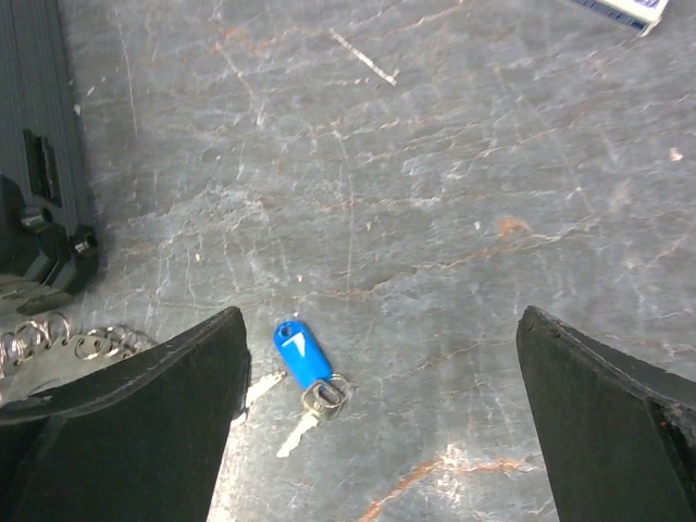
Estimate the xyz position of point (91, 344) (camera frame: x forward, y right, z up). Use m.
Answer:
(0.323, -0.168, -0.055)

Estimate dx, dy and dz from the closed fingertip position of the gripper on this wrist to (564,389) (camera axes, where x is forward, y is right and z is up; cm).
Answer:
(-4.3, 4.0, -1.3)

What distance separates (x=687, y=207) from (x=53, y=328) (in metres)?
0.431

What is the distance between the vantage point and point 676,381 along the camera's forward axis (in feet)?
0.274

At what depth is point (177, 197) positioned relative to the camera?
1.124 ft

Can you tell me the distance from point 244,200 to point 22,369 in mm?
183

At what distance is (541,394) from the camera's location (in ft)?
0.401

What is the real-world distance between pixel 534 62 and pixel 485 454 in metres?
0.271

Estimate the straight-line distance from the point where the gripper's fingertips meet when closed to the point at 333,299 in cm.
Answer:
16.2

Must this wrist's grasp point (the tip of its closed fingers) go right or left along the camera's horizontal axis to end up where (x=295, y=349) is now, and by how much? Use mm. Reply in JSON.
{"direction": "left", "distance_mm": 43}

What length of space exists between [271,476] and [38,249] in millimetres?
185

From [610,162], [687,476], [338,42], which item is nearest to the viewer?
[687,476]

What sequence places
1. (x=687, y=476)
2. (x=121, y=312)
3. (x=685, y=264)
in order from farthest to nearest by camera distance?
(x=121, y=312) > (x=685, y=264) > (x=687, y=476)

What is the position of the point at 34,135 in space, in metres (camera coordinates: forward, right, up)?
(0.299, -0.189, 0.076)

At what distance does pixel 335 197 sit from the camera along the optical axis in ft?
1.070

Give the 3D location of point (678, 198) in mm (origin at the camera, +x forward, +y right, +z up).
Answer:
(293, 219, 42)

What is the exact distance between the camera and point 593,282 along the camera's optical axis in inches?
11.36

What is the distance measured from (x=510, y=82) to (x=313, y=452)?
11.20 inches

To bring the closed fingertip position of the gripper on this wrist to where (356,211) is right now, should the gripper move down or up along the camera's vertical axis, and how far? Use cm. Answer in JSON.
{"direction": "up", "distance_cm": 5.1}

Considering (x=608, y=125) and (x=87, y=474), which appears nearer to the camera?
(x=87, y=474)

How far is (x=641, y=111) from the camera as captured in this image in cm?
31.1

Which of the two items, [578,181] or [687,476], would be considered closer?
[687,476]

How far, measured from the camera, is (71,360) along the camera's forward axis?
32.3 centimetres

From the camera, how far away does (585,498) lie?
9.5 centimetres

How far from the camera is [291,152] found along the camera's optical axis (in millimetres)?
339

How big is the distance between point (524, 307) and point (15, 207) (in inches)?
11.58

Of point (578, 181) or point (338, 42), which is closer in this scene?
point (578, 181)
